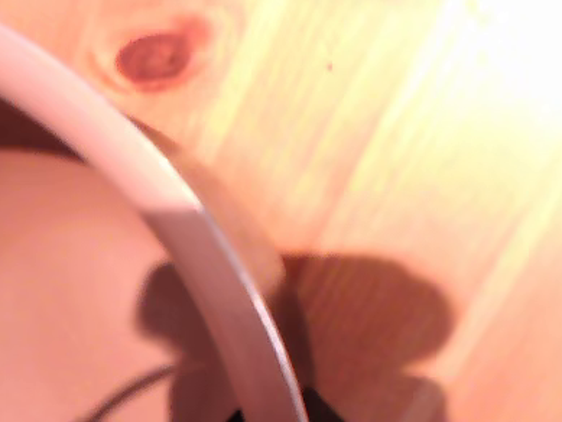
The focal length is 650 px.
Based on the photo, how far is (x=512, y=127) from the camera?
188mm

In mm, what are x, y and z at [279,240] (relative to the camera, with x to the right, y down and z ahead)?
(0, 9, 205)

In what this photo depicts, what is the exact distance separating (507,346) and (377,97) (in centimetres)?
8.2

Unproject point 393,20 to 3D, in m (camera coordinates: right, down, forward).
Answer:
(0.032, -0.054, 0.193)

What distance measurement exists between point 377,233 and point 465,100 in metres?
0.045

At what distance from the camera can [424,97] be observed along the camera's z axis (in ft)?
0.631

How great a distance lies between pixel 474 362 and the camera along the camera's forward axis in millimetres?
195

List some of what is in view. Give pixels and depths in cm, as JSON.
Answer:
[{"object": "dark knot", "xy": [158, 54], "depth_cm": 21.0}]

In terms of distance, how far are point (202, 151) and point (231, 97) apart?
0.063 feet

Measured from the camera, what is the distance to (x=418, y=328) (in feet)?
0.650

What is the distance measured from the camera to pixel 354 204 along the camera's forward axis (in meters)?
0.200

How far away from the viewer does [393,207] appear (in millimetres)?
197

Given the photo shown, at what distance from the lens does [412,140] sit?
194 millimetres

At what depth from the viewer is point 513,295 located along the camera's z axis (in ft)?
0.627

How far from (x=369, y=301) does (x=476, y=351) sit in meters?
0.034
